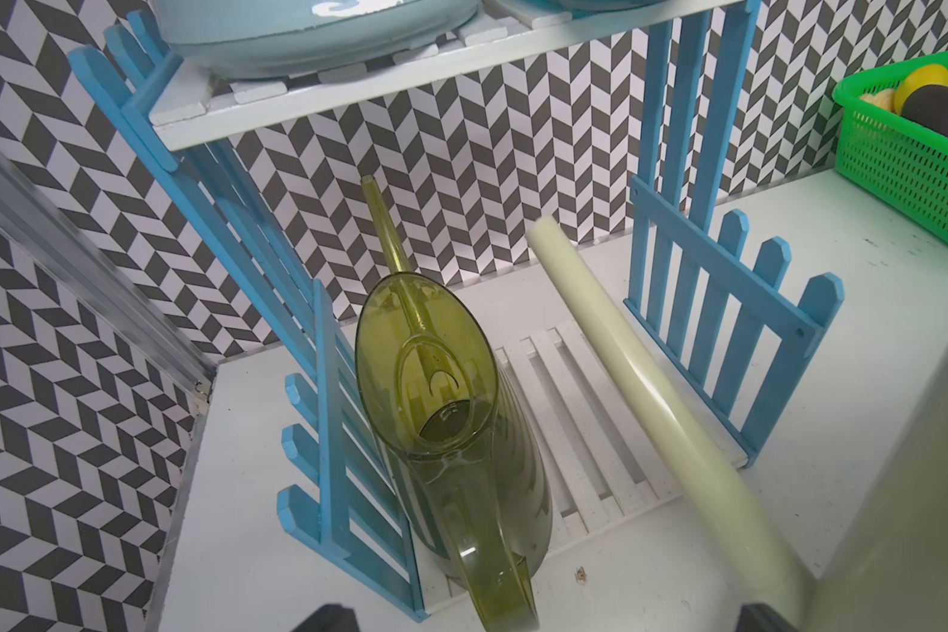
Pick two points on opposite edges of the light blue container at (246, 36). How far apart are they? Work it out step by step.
True span ≈ 8.7 cm
Opposite edges: (163, 38), (435, 38)
Span in the image = 435 − 163 = 272 px
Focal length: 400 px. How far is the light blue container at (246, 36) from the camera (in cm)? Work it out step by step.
Distance = focal length × true span / span in the image = 400 × 8.7 / 272 = 12.8 cm
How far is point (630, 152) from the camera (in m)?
0.530
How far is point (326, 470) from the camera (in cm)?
20.1
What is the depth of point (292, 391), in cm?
21.3
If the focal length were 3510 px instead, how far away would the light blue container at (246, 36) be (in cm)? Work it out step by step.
Distance = focal length × true span / span in the image = 3510 × 8.7 / 272 = 112.3 cm
